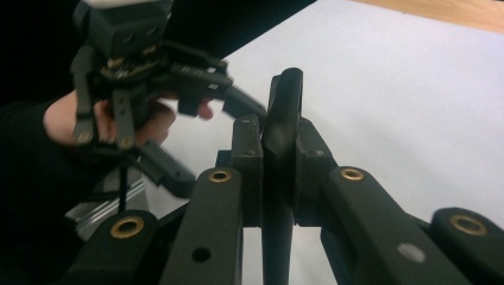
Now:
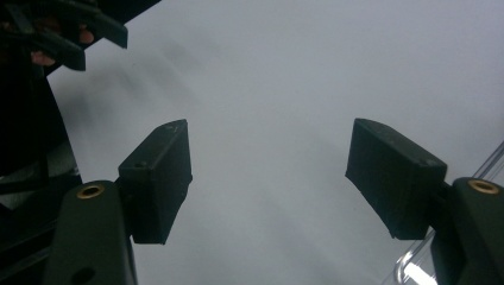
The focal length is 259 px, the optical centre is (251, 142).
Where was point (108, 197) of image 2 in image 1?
on the gripper
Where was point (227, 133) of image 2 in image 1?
hidden
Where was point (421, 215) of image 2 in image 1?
on the gripper
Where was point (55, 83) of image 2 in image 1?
hidden
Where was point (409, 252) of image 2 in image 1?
out of view
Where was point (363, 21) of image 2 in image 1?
[461, 100]
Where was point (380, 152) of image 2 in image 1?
on the gripper
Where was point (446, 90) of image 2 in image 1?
out of view
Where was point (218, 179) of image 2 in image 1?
[296, 270]
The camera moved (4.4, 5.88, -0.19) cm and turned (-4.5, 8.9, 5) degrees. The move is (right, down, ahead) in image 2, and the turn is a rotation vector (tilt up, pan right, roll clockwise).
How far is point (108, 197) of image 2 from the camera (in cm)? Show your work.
Same point in image 1: it moves with the camera, so can't triangulate
Depth by eye ≈ 6.7 cm
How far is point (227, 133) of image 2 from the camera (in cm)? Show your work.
Same point in image 1: hidden, so can't triangulate
Depth by eye ≈ 27.5 cm
